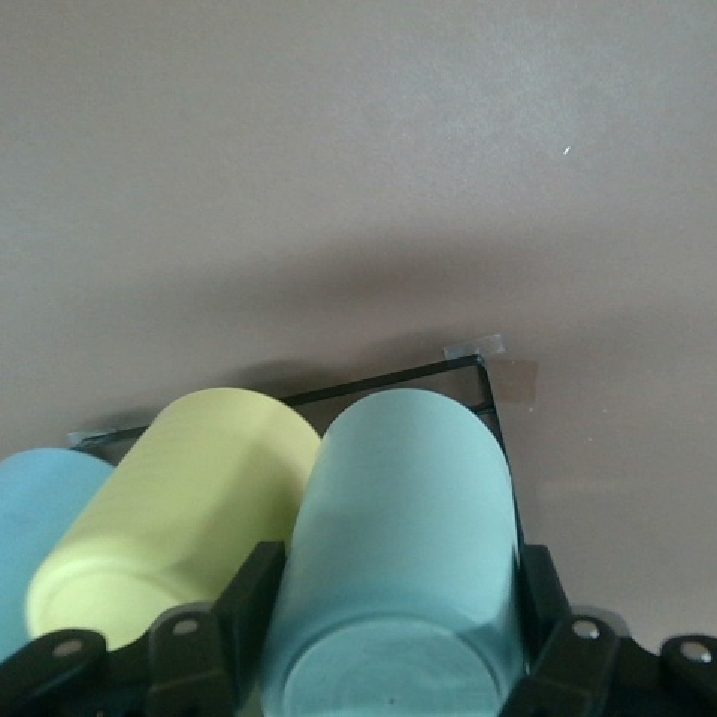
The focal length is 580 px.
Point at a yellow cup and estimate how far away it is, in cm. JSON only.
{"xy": [212, 481], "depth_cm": 17.2}
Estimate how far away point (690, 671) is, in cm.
9.9
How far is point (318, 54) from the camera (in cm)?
25.8
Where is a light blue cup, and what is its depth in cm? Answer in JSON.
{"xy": [396, 619], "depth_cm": 11.0}
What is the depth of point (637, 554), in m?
0.336
